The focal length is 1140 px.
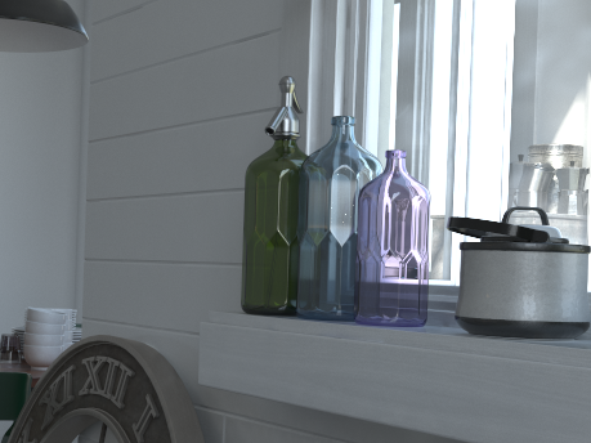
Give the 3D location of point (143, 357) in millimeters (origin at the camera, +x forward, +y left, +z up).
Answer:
(2402, 323, -289)

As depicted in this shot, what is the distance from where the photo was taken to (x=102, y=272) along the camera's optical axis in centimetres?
276

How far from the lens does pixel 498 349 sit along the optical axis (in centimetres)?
146

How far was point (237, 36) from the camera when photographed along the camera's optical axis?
2.30 m

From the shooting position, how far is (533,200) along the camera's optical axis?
1731 mm

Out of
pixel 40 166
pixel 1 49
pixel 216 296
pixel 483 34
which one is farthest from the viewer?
pixel 40 166

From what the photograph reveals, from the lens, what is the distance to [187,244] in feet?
7.95

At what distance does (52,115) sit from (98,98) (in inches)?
226

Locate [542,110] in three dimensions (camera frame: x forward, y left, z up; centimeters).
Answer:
(173, -36, 16)

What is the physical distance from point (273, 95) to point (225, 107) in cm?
17

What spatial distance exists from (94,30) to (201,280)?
834 mm

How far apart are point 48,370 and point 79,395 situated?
195mm

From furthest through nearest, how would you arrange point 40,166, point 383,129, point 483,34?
1. point 40,166
2. point 383,129
3. point 483,34

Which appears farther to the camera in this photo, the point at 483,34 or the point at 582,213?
the point at 483,34

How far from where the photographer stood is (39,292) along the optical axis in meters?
8.30

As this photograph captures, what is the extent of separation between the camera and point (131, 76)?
2.67 meters

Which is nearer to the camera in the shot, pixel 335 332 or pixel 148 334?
pixel 335 332

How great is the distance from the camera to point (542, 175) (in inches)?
67.7

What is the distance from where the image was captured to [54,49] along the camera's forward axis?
14.8 feet

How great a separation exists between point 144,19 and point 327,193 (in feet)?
18.1

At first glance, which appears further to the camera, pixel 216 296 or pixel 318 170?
pixel 318 170

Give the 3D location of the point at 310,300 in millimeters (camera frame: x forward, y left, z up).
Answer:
(7937, -103, -549)

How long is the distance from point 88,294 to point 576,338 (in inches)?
59.8
